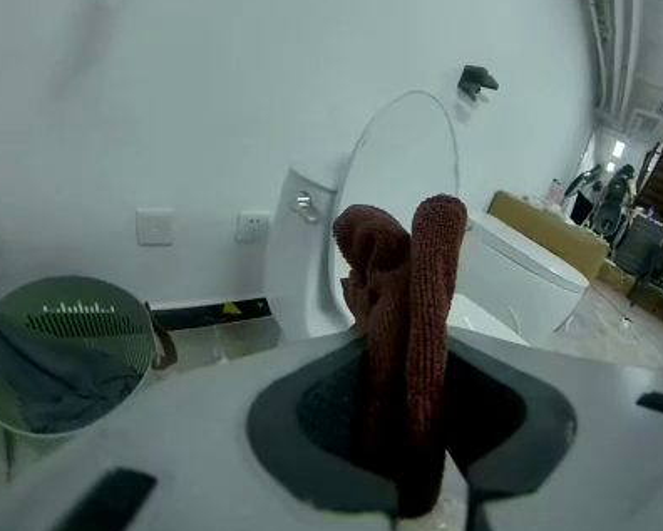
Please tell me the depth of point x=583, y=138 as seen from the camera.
87.7 inches

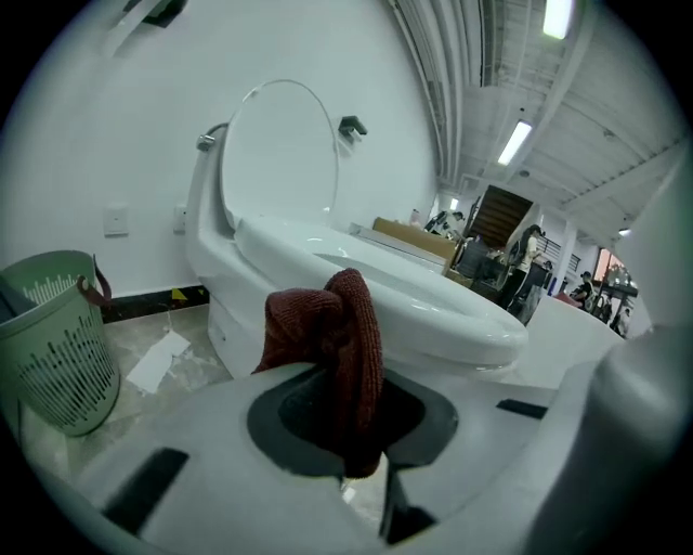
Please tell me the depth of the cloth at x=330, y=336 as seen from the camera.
3.7 inches

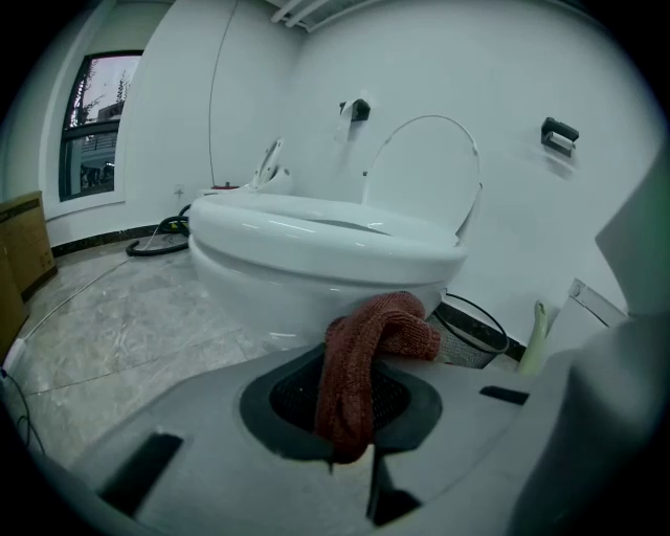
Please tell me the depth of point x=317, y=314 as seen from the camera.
4.1 inches

